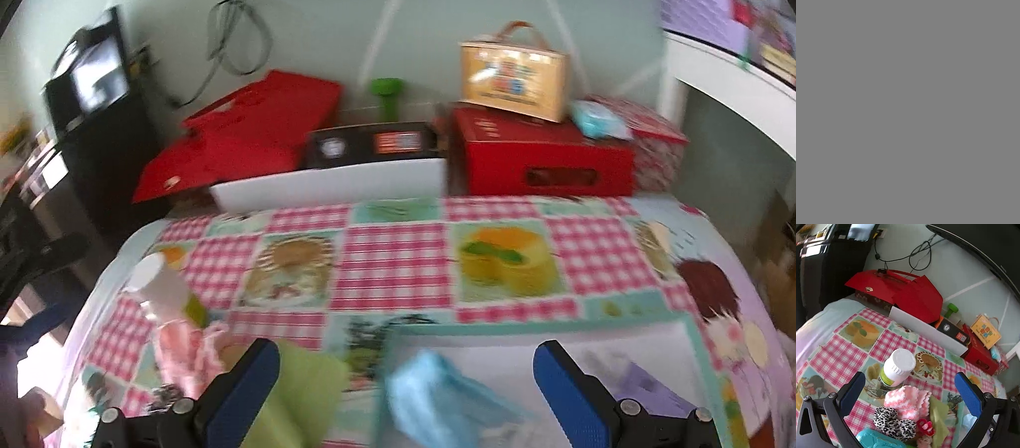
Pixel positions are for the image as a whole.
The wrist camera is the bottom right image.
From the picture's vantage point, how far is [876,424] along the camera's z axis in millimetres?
144

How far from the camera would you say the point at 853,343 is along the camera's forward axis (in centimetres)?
27.7

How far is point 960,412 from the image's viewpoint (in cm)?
23.8

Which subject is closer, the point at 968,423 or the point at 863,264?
the point at 968,423

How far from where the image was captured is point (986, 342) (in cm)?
55.0

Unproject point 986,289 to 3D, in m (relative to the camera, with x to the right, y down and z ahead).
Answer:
(0.515, -0.317, 0.511)

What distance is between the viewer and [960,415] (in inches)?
8.96

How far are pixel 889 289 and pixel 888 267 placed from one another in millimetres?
276

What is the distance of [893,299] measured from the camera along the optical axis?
1.437 ft

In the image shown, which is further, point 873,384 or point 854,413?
point 873,384

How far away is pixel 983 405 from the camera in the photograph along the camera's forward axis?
0.163ft

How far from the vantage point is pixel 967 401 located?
7.0 cm

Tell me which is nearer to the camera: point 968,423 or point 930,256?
point 968,423

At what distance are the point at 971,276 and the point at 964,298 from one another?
169 millimetres

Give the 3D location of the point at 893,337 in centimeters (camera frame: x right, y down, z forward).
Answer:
(-5.0, 0.3, 35.7)

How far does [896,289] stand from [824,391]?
488mm

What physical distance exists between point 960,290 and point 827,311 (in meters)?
0.725
